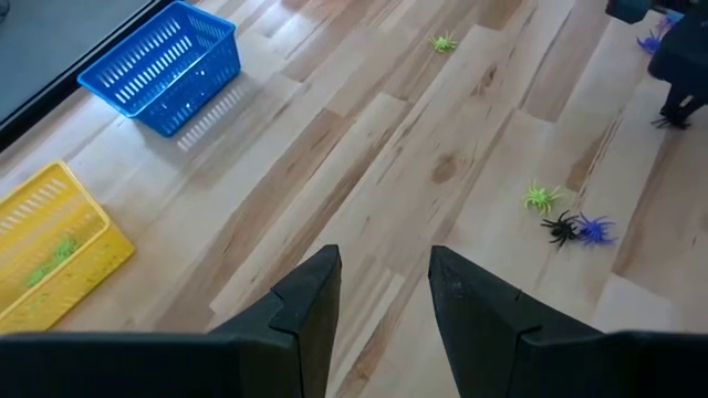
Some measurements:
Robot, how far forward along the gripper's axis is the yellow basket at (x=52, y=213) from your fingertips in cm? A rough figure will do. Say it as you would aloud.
Twenty-three centimetres.
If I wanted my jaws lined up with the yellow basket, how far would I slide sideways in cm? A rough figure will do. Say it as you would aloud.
Thirty-one centimetres to the left.
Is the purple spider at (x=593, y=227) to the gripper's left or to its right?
Right.
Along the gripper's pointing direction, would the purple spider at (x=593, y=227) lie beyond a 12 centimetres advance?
Yes.
